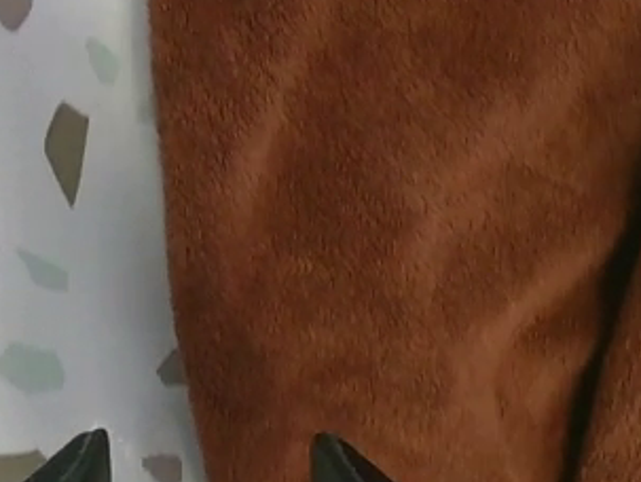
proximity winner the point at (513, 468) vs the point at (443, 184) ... point at (443, 184)
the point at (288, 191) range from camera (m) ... 0.16
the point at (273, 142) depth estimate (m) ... 0.15
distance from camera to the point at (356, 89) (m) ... 0.16
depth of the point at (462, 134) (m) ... 0.16
